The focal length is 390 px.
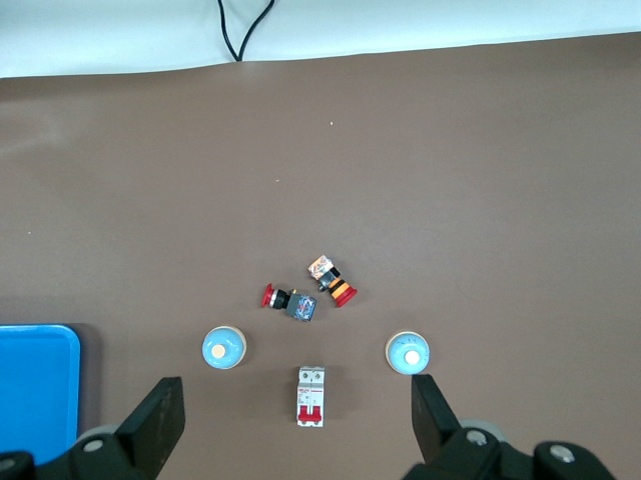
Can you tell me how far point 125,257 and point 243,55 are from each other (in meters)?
0.381

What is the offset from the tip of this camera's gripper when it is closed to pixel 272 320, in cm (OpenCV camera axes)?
(-6.6, 6.2, 43.3)

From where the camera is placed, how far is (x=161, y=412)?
0.422 feet

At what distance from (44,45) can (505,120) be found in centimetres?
76.3

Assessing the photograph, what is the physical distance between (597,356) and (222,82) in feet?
2.401

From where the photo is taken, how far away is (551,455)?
9.5 centimetres

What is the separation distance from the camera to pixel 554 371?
583mm

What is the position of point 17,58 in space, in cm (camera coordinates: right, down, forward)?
(-50.5, -30.3, 63.6)

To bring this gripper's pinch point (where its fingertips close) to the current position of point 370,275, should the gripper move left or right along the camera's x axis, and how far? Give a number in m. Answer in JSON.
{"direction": "right", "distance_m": 0.084}

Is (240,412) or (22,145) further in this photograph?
(22,145)

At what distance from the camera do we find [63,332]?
0.566 metres

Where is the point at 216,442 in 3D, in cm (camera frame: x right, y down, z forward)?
(-16.0, 30.3, 58.0)

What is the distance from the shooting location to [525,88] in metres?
0.628

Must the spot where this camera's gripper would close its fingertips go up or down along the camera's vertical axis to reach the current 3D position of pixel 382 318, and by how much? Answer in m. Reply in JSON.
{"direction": "down", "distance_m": 0.059}

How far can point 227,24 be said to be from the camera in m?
0.631

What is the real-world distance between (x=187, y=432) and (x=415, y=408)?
55.0cm

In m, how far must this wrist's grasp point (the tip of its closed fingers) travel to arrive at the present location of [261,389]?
0.461

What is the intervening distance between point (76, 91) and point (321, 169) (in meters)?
0.429

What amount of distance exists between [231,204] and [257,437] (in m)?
0.359

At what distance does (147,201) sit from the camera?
0.618 meters

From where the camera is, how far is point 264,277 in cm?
60.3

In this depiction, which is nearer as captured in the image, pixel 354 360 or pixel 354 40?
pixel 354 360

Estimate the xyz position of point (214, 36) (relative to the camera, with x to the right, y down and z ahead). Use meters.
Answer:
(-0.178, -0.338, 0.634)

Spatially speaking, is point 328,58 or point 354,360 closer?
point 354,360

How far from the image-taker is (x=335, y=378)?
58.7cm
